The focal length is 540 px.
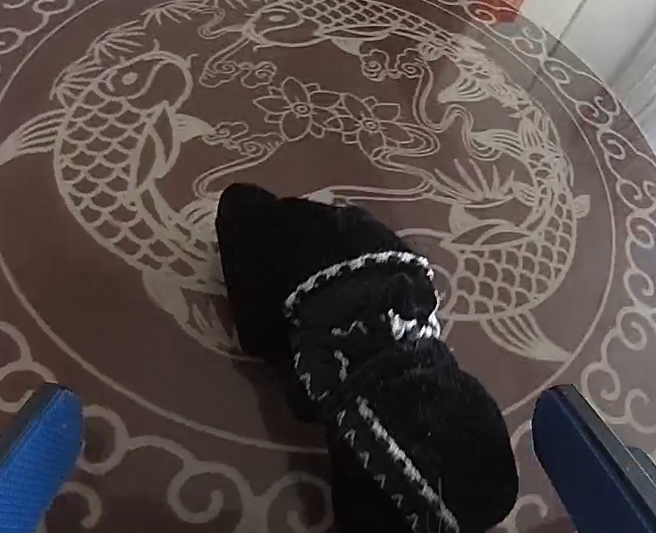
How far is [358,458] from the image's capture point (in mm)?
111

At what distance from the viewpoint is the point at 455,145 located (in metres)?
0.21

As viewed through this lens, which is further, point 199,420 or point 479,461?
point 199,420

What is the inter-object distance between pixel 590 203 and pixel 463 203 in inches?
2.65

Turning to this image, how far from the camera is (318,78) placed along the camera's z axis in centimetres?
20.8

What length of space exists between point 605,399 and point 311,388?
0.366ft

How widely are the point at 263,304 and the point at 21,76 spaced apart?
13.5cm

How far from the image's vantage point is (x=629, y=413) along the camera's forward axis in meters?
0.17

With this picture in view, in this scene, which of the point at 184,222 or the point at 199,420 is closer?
the point at 199,420

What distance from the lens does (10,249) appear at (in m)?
0.14

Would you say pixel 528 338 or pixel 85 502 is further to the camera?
pixel 528 338

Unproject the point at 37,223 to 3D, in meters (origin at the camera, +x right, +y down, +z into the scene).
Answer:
(-0.088, -0.012, 0.146)

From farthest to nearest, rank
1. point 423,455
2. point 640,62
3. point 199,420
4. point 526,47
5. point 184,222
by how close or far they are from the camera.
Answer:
point 640,62 > point 526,47 > point 184,222 > point 199,420 > point 423,455

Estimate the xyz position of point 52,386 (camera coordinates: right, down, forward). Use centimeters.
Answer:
(-5.8, 2.6, 10.3)

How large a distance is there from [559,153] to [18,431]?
0.751 feet

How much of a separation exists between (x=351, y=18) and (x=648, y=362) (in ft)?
0.65

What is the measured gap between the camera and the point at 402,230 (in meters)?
0.18

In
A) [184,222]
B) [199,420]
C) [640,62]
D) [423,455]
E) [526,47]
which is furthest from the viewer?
[640,62]

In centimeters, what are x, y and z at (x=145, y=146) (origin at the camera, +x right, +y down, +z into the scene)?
(-6.1, -4.0, 17.0)

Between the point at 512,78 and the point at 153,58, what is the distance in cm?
16.9

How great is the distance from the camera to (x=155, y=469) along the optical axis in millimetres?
123

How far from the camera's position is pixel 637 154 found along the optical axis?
245 mm

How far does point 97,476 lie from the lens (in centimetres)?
11.8
